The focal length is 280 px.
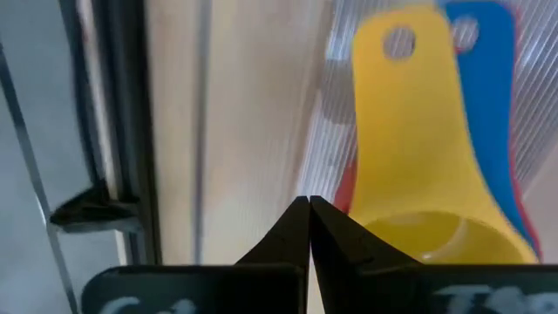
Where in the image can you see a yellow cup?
[410, 166]

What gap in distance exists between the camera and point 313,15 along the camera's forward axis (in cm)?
14.0

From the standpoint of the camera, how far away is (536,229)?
0.159m

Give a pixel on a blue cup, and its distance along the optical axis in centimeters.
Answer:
(488, 78), 13.2 centimeters

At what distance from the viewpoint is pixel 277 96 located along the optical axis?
162 millimetres

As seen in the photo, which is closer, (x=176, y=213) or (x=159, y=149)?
(x=159, y=149)

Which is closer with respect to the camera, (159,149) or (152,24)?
(152,24)

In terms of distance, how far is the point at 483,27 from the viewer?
4.92 inches

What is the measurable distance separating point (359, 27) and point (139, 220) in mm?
190

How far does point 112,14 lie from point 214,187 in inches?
4.65

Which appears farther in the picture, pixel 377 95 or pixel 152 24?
pixel 152 24

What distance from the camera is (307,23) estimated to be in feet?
0.468

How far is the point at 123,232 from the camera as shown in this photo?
218 mm

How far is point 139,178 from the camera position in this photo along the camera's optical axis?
0.638 feet

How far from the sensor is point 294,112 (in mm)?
164

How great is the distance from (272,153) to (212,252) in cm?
10.7

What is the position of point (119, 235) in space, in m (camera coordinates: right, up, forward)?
(-0.128, -0.060, 0.221)

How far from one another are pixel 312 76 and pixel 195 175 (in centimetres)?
10.7

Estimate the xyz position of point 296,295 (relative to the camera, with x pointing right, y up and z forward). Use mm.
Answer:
(2, -17, 36)
